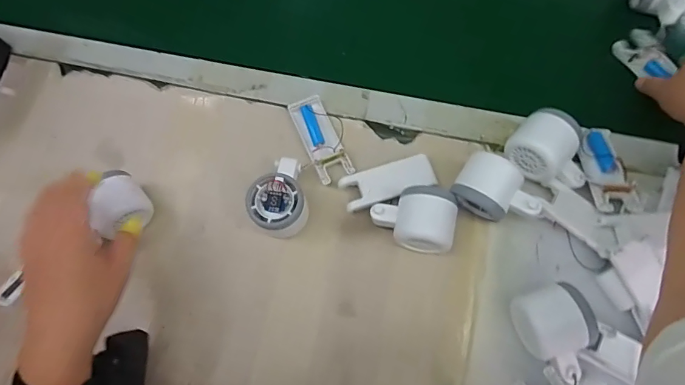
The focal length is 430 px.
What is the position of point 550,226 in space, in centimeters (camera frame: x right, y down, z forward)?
(21.8, 3.5, 45.0)

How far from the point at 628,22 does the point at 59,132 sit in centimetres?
70.4

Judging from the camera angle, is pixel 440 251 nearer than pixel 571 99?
Yes

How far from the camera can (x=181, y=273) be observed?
0.464m

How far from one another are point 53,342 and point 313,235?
24.2 cm

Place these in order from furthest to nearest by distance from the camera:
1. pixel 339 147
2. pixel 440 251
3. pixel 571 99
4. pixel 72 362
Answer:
1. pixel 571 99
2. pixel 339 147
3. pixel 440 251
4. pixel 72 362

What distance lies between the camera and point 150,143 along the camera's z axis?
51.0 cm

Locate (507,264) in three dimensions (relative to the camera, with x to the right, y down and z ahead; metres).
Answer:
(0.171, 0.075, 0.445)

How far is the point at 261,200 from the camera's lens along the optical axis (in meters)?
0.436

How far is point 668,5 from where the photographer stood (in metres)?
0.480

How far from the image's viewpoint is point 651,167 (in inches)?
17.80

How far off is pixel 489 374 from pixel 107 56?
0.575 metres

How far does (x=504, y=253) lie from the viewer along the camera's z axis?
44.9 cm

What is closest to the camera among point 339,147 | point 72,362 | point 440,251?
point 72,362

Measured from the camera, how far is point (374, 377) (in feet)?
1.376

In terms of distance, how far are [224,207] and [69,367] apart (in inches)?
8.21

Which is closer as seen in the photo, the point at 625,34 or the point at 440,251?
the point at 440,251

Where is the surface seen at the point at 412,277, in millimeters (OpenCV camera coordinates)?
(72, 88, 441)

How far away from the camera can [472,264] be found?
0.447 meters

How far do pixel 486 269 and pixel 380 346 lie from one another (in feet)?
0.440

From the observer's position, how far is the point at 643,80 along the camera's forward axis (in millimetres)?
484

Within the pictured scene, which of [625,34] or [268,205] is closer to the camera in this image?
[268,205]

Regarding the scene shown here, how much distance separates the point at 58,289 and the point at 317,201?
24.7cm
